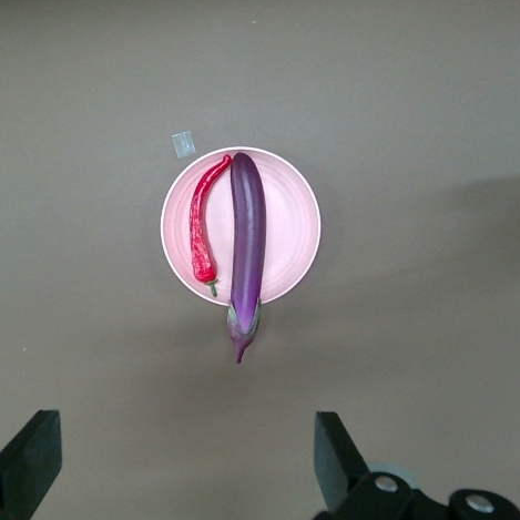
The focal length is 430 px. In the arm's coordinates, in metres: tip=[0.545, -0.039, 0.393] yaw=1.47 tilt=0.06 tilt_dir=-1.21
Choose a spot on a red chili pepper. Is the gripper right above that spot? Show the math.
Red chili pepper: at (204, 264)
Going straight down, the gripper lands at: (225, 271)
Offset right in the image ≈ -0.024 m
Offset up in the image ≈ 0.013 m
Image right, in the arm's axes = (cos(yaw), sin(yaw)) = (cos(1.47), sin(1.47)) = (0.101, 0.995)
Image up, in the arm's axes = (-sin(yaw), cos(yaw)) = (-0.995, 0.101)
Move = offset right × image right + offset up × image up = -0.024 × (0.101, 0.995) + 0.013 × (-0.995, 0.101) = (-0.015, -0.023) m
Goal = tip + move = (0.545, -0.039) + (-0.015, -0.023) = (0.530, -0.062) m
Distance to move = √((-0.015)² + (-0.023)²) = 0.027 m
Lined up (within 0.02 m)? 0.027 ≥ 0.02, so no
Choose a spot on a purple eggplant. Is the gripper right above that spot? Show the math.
Purple eggplant: at (246, 182)
Going straight down, the gripper lands at: (225, 271)
Offset right in the image ≈ 0.029 m
Offset up in the image ≈ 0.110 m
Image right, in the arm's axes = (cos(yaw), sin(yaw)) = (cos(1.47), sin(1.47)) = (0.101, 0.995)
Image up, in the arm's axes = (-sin(yaw), cos(yaw)) = (-0.995, 0.101)
Move = offset right × image right + offset up × image up = 0.029 × (0.101, 0.995) + 0.110 × (-0.995, 0.101) = (-0.107, 0.040) m
Goal = tip + move = (0.545, -0.039) + (-0.107, 0.040) = (0.438, 0.001) m
Distance to move = √((-0.107)² + 0.040²) = 0.114 m
Lined up (within 0.02 m)? 0.114 ≥ 0.02, so no
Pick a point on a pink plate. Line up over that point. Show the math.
Pink plate: at (293, 208)
Going straight down, the gripper lands at: (225, 271)
Offset right in the image ≈ 0.088 m
Offset up in the image ≈ 0.078 m
Image right, in the arm's axes = (cos(yaw), sin(yaw)) = (cos(1.47), sin(1.47)) = (0.101, 0.995)
Image up, in the arm's axes = (-sin(yaw), cos(yaw)) = (-0.995, 0.101)
Move = offset right × image right + offset up × image up = 0.088 × (0.101, 0.995) + 0.078 × (-0.995, 0.101) = (-0.069, 0.095) m
Goal = tip + move = (0.545, -0.039) + (-0.069, 0.095) = (0.476, 0.056) m
Distance to move = √((-0.069)² + 0.095²) = 0.117 m
Lined up before the move (within 0.02 m)? 0.117 ≥ 0.02, so no
